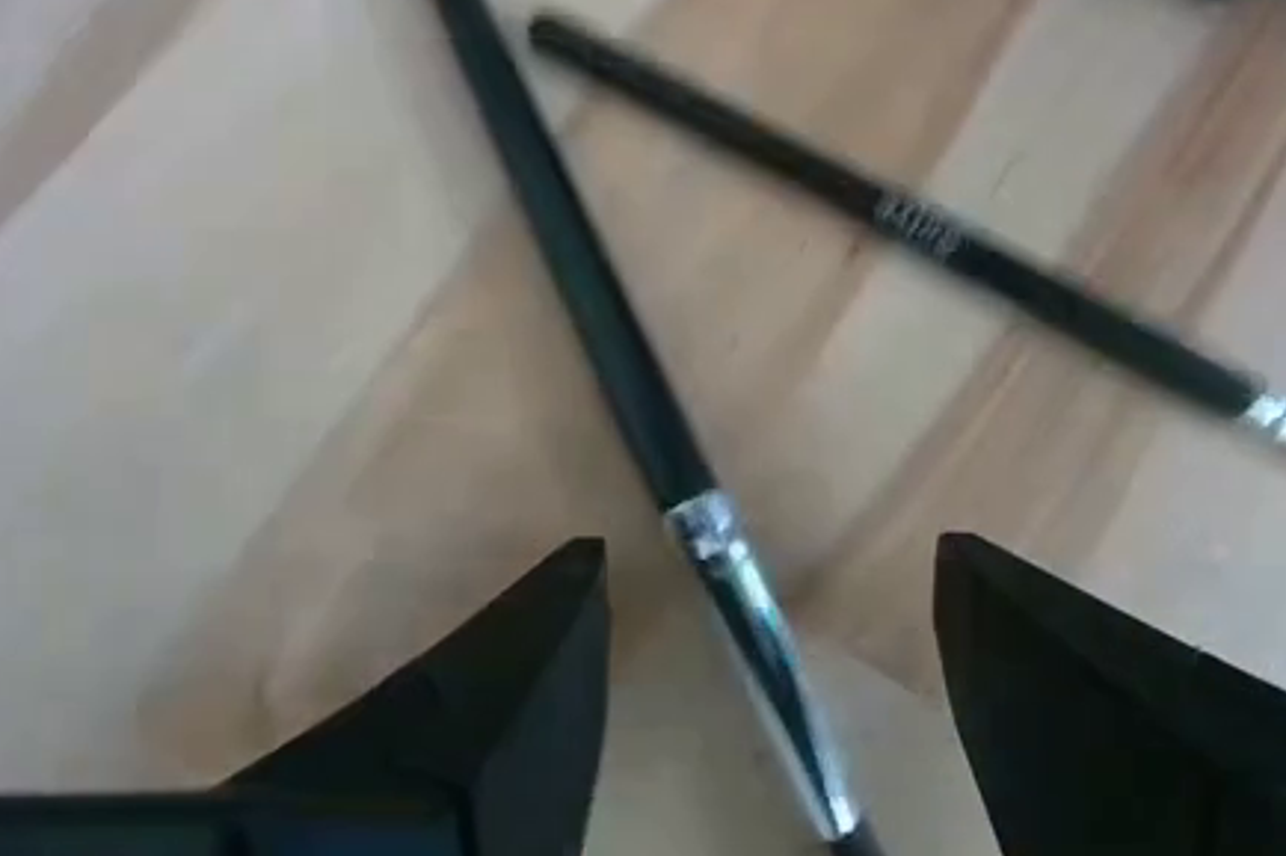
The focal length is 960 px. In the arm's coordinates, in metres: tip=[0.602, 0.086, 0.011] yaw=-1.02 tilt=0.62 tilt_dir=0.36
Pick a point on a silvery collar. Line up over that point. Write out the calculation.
Silvery collar: pixel (712, 534)
Going straight down, the gripper lands at: (776, 590)
Error right in the image ≈ -0.007 m
Error up in the image ≈ 0.007 m
Image right, in the arm's axes = (cos(yaw), sin(yaw)) = (cos(-1.02), sin(-1.02)) = (0.523, -0.852)
Image up, in the arm's axes = (-sin(yaw), cos(yaw)) = (0.852, 0.523)
Move = error right × image right + error up × image up = -0.007 × (0.523, -0.852) + 0.007 × (0.852, 0.523) = (0.002, 0.010) m
Goal = tip + move = (0.602, 0.086) + (0.002, 0.010) = (0.604, 0.096) m
Length of the move = √(0.002² + 0.010²) = 0.010 m
Lined up before the move (within 0.02 m)? 0.010 < 0.02, so yes
